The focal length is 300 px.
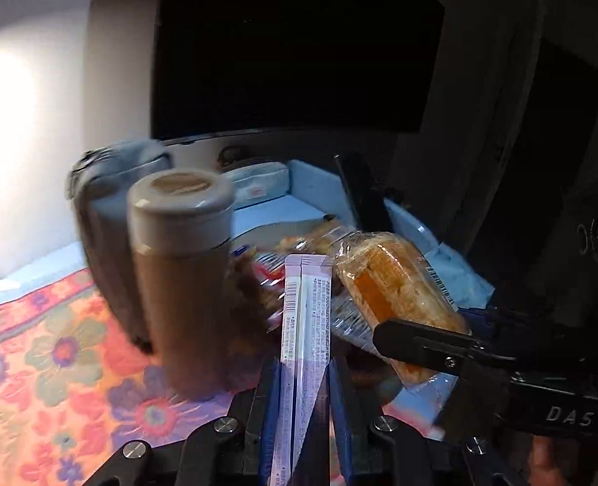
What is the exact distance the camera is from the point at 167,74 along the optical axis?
1.143 ft

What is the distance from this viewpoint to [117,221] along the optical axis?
18.8 cm

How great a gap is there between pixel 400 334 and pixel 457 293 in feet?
1.064

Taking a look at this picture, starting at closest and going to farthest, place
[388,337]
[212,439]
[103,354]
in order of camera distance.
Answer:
[212,439]
[388,337]
[103,354]

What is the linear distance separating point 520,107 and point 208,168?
5.177 ft

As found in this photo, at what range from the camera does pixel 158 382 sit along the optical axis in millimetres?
249

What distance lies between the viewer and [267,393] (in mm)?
86

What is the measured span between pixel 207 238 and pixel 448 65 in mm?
1402

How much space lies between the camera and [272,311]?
0.253 m

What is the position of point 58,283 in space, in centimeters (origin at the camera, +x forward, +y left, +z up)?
(31.9, 33.6, -4.2)

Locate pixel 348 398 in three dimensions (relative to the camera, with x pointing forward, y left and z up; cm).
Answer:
(8.2, -1.5, -4.7)

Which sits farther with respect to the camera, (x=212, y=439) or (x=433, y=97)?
(x=433, y=97)

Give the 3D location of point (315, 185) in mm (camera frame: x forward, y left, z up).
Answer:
(630, -34, 122)

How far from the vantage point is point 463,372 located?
3.70 inches

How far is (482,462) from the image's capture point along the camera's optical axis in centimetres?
4.9

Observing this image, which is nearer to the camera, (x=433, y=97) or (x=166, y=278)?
(x=166, y=278)

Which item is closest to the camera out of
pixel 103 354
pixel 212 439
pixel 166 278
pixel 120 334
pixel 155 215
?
pixel 212 439

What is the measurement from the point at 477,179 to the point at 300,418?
202.8 centimetres

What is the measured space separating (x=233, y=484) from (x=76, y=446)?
0.251 m

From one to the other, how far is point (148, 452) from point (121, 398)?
0.232m

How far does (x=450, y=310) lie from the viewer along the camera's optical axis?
128mm

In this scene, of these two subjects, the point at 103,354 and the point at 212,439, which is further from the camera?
the point at 103,354

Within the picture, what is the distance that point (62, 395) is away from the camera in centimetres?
20.6
